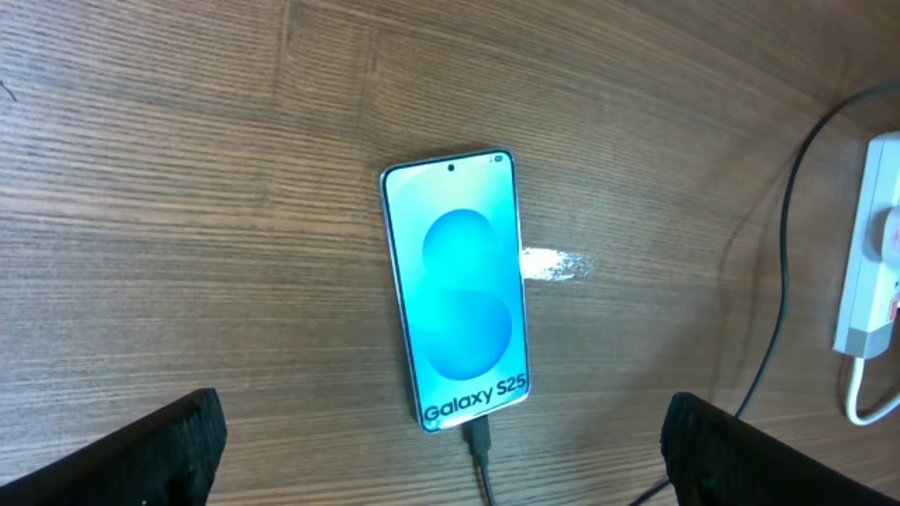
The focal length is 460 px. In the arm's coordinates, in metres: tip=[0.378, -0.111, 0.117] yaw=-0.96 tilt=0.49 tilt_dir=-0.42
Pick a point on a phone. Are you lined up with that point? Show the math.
Phone: pixel (447, 196)
Spot straight below the gripper: (329, 271)
Offset right in the picture ~ 0.056 m
Offset up in the picture ~ 0.035 m
Picture right, in the arm's axes = (cos(yaw), sin(yaw)) = (cos(-0.96), sin(-0.96)) = (0.574, -0.819)
Picture up, in the arm's axes = (-sin(yaw), cos(yaw)) = (0.819, 0.574)
Move = offset right * picture right + offset up * picture up = 0.056 * (0.574, -0.819) + 0.035 * (0.819, 0.574) = (0.061, -0.026) m
New position = tip + move = (0.378, -0.111) + (0.061, -0.026) = (0.439, -0.137) m
Distance to move = sqrt(0.061**2 + (-0.026)**2) = 0.066 m
Lined up (within 0.02 m)? 0.066 >= 0.02, so no
